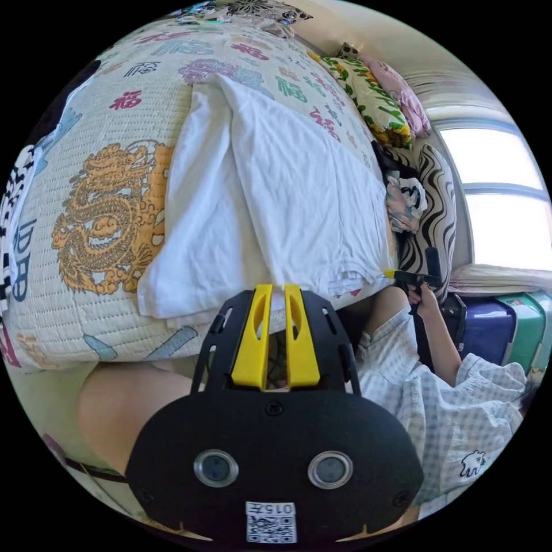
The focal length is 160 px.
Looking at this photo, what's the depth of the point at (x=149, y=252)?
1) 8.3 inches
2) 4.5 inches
2
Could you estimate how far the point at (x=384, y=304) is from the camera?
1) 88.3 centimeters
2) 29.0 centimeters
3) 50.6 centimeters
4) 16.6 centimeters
3
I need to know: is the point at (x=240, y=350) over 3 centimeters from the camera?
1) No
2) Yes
2
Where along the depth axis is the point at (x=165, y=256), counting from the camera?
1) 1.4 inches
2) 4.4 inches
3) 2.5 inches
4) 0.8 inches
2
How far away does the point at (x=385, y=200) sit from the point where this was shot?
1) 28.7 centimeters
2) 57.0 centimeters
2
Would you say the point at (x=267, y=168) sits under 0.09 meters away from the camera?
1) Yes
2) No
2
